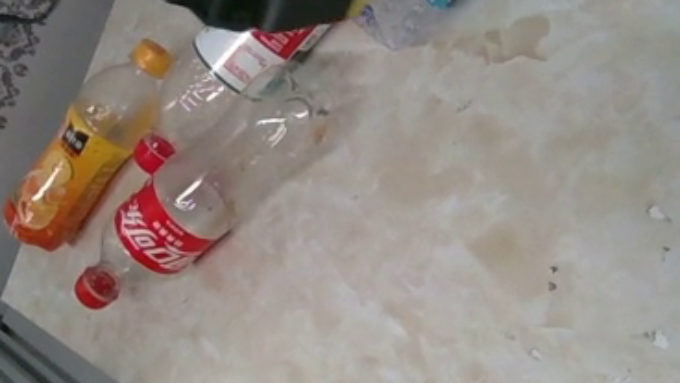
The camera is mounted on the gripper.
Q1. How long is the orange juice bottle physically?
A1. 20.5 cm.

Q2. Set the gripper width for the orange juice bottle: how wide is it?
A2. 5.5 cm.

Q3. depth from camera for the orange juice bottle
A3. 59.5 cm.

